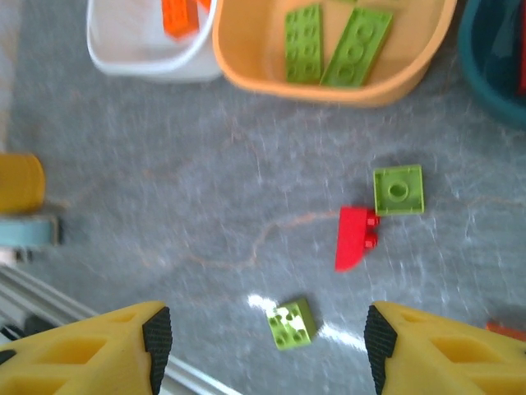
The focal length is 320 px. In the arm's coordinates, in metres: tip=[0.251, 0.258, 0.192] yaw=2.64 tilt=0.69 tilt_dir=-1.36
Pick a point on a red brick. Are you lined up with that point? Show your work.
Red brick: pixel (354, 239)
Going straight down, the gripper lands at: (376, 249)
Gap right in the image ≈ -0.010 m
Gap up in the image ≈ 0.010 m
Image right, in the arm's axes = (cos(yaw), sin(yaw)) = (cos(2.64), sin(2.64)) = (-0.877, 0.481)
Image up, in the arm's axes = (-sin(yaw), cos(yaw)) = (-0.481, -0.877)
Move = gap right × image right + gap up × image up = -0.010 × (-0.877, 0.481) + 0.010 × (-0.481, -0.877) = (0.004, -0.014) m
Target = tip + move = (0.251, 0.258) + (0.004, -0.014) = (0.255, 0.244) m
Distance to move = √(0.004² + (-0.014)²) = 0.015 m
Lined up (within 0.02 m)? 0.015 < 0.02, so yes
